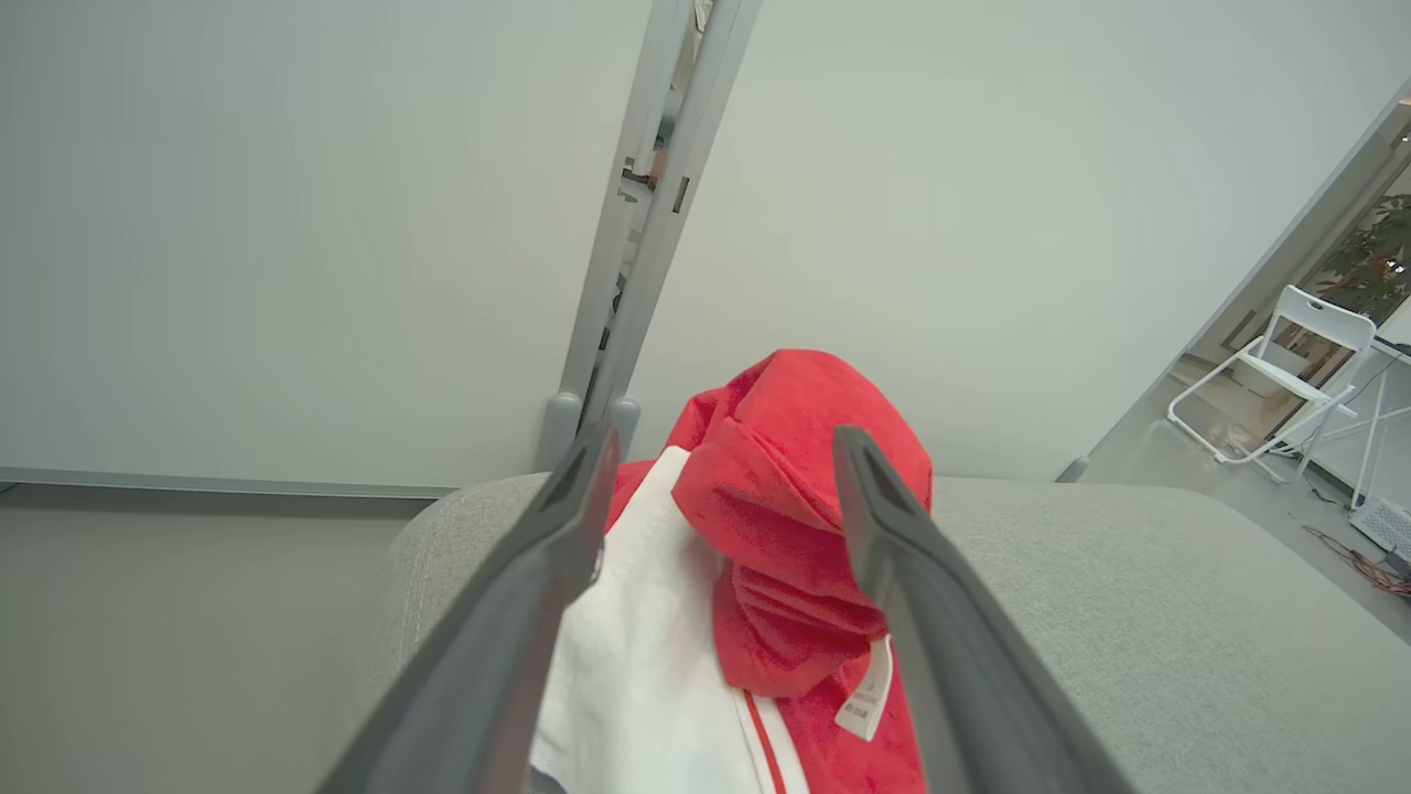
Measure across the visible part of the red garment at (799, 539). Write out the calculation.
Physical span ~ 14.9 cm
Endpoints: (799, 351), (799, 757)
Span in pixels = 757 - 351 = 406 px
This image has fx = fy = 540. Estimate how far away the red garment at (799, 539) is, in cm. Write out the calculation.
Distance = focal length * physical span / span in pixels = 540 * 14.9 / 406 = 19.8 cm
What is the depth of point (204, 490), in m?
0.56
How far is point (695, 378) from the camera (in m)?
0.67
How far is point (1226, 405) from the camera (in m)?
2.92
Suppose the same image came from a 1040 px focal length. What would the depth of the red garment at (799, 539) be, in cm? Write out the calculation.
Distance = focal length * physical span / span in pixels = 1040 * 14.9 / 406 = 38.2 cm
